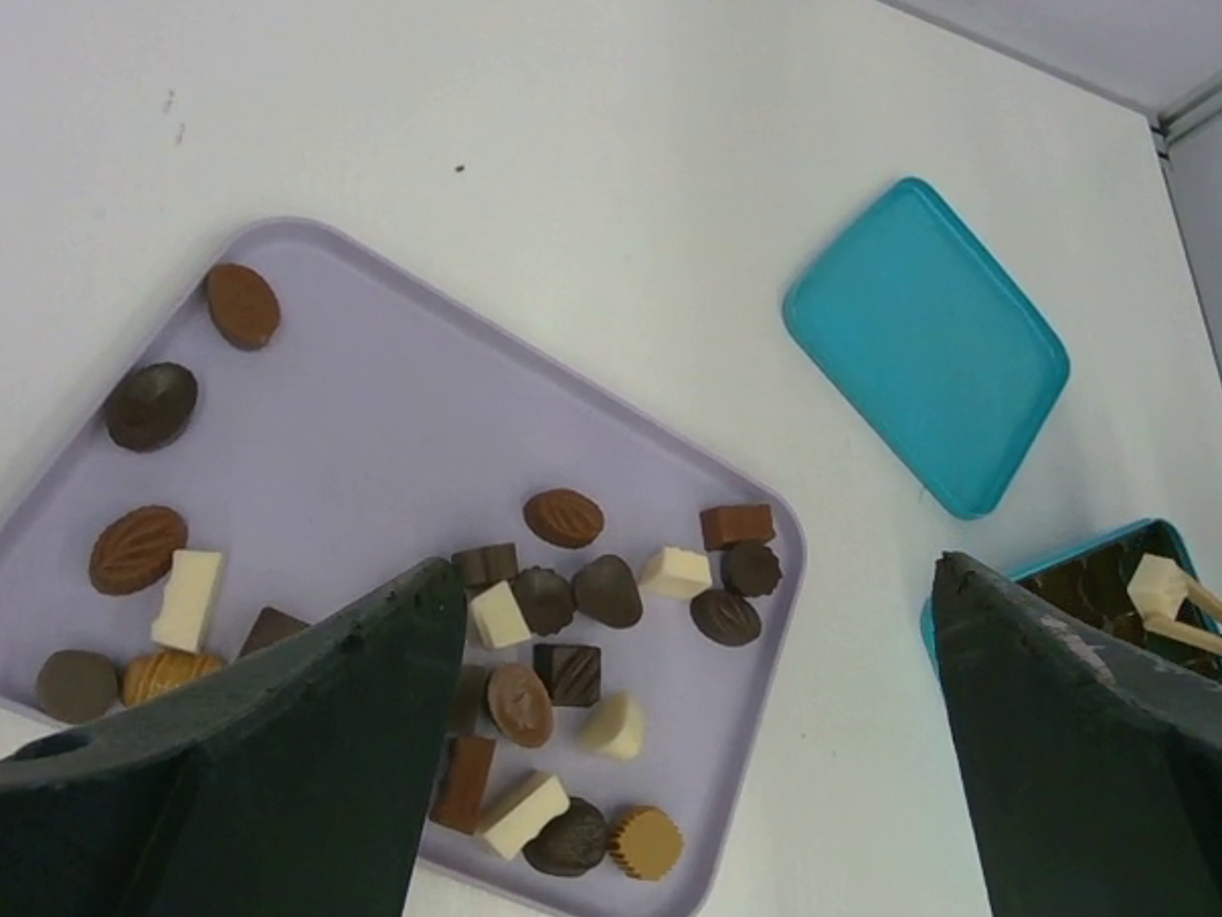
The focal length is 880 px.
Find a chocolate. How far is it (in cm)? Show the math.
Location: (148, 405)
Edges: (134, 370), (170, 442)
Size in pixels = √((170 − 134)² + (442 − 370)²) = 80 px
Physical size ≈ 2.9 cm
Distance from the camera = focal length × physical size ÷ size in pixels = 880 × 2.9 ÷ 80 = 31.9 cm
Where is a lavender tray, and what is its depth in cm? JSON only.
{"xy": [363, 456], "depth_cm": 37.0}
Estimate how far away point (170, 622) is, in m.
0.304
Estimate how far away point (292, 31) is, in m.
0.416
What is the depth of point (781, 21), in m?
0.600
